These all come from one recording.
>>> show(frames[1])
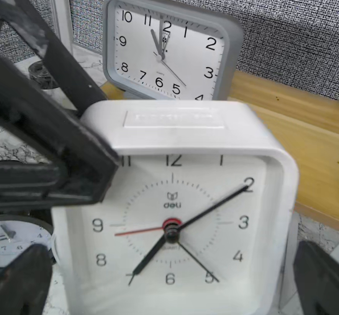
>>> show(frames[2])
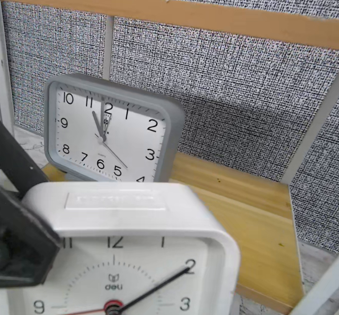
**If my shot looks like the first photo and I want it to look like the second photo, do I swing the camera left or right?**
right

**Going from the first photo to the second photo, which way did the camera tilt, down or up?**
up

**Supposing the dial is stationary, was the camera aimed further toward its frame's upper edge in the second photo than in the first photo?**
yes

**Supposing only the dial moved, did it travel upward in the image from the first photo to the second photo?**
no

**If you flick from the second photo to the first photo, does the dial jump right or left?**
right

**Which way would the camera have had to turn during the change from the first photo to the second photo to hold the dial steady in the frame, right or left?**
left

